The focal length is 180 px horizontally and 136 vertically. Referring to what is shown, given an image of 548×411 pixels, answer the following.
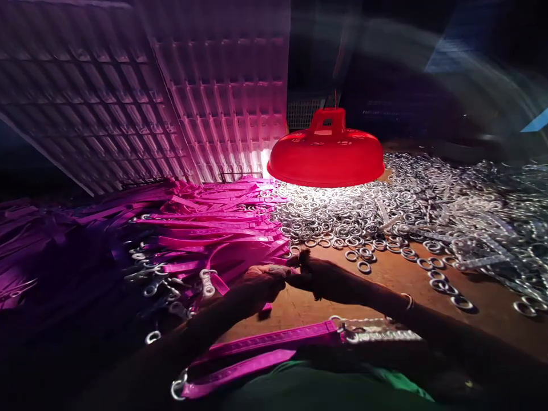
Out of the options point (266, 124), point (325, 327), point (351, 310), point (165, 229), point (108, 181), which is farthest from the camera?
point (108, 181)

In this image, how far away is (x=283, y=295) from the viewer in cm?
36.3

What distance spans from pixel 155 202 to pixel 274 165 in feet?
1.48

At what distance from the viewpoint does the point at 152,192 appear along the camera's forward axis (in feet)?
1.88

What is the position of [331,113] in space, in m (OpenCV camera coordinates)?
(0.110, -0.234, 0.342)

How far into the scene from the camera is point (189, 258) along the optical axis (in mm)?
364

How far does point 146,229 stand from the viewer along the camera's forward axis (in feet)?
1.40

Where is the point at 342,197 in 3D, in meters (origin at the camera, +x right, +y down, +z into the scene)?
(0.201, -0.031, 0.531)

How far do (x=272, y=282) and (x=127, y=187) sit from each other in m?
0.65

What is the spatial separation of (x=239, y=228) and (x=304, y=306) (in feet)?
0.80

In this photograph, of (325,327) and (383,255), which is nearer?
(325,327)

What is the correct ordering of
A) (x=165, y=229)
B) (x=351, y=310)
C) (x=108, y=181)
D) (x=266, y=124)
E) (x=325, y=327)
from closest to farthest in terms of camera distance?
1. (x=325, y=327)
2. (x=351, y=310)
3. (x=165, y=229)
4. (x=266, y=124)
5. (x=108, y=181)

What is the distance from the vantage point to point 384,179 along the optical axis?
71.4cm

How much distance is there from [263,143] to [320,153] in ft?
0.84

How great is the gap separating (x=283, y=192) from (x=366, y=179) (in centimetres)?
26.1

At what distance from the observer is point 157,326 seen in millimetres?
310

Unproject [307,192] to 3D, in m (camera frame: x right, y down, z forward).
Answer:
(0.107, -0.056, 0.578)

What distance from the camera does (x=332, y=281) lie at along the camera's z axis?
0.807 feet

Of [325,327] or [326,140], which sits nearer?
[325,327]

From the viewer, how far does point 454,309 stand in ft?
1.11

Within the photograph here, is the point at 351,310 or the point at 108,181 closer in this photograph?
the point at 351,310

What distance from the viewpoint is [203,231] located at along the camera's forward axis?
0.40 meters

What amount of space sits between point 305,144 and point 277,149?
76 mm
